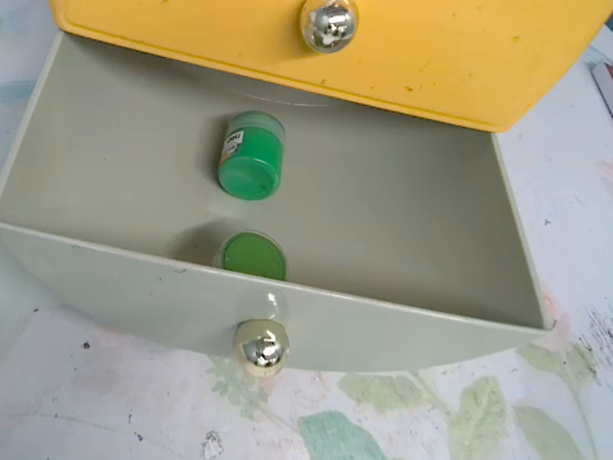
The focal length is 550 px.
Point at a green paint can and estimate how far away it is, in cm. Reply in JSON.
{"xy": [253, 141], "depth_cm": 29.1}
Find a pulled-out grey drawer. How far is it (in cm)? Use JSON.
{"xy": [389, 215], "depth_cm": 30.3}
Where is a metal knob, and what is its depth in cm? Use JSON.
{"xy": [328, 15], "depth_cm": 20.8}
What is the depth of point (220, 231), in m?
0.305
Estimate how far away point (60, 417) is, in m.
0.245
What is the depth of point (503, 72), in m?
0.239
